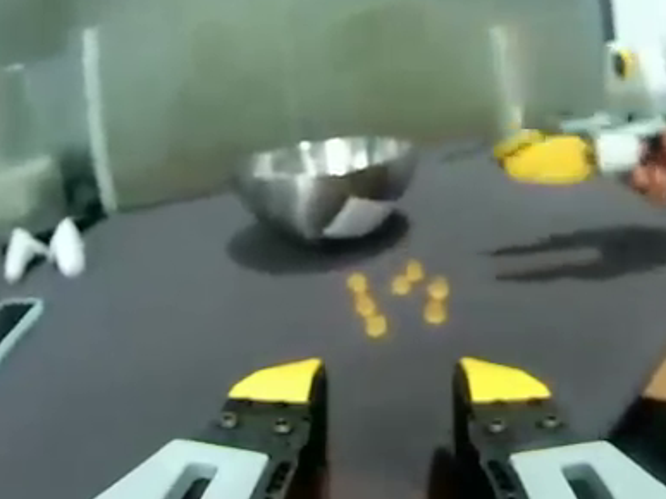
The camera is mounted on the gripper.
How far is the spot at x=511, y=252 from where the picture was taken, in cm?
Approximately 30.9 centimetres.
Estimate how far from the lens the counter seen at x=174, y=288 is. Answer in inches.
Approximately 13.0 inches.
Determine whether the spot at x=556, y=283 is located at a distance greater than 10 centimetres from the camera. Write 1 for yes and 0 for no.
1
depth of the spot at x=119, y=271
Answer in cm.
Approximately 37.7 centimetres.
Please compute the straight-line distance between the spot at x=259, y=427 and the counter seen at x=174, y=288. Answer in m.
Approximately 0.281 metres.
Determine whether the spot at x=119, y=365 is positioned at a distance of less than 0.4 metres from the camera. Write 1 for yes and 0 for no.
1
